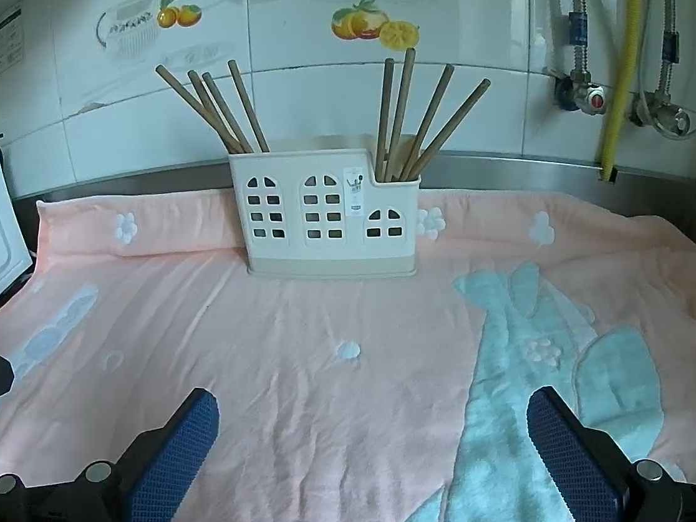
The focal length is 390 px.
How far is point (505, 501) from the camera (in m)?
0.201
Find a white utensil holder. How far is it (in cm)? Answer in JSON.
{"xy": [317, 216], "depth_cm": 38.5}
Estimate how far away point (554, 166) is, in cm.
42.3
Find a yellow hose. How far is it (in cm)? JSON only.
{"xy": [632, 58], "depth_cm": 32.7}
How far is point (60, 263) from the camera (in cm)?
46.3
